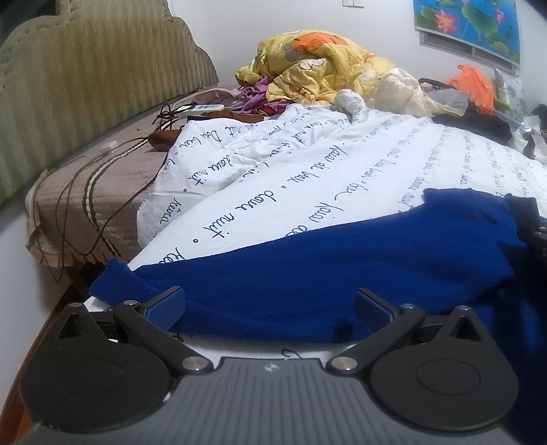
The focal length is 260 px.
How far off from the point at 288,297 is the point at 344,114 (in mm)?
548

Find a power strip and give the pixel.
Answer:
(205, 107)

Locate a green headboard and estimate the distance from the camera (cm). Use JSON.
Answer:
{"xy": [85, 85], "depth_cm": 64.3}

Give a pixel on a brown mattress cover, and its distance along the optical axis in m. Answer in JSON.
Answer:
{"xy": [85, 192], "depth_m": 0.415}

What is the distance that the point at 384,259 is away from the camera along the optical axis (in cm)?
19.4

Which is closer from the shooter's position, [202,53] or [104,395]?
[104,395]

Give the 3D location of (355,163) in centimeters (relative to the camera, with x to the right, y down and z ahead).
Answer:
(12.7, -9.7, 35.1)

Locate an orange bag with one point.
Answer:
(475, 81)

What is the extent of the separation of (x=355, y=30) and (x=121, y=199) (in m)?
2.082

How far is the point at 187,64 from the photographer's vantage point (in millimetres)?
1299

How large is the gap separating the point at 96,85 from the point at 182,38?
80.0 centimetres

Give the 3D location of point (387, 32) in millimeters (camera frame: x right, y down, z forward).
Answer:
(942, -1569, 1404)

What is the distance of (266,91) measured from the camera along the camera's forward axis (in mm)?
753

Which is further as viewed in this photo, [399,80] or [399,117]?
[399,80]

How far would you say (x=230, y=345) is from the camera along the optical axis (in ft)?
0.504

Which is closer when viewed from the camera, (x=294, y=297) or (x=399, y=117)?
(x=294, y=297)

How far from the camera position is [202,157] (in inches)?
14.71

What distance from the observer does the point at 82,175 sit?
1.488 ft

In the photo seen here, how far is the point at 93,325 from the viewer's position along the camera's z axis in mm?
68

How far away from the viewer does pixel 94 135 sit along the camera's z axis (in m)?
0.753

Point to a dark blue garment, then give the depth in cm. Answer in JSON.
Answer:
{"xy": [342, 267], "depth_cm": 19.5}

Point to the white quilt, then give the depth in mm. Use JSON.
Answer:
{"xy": [307, 164], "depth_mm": 348}

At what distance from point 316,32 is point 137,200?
0.790 meters
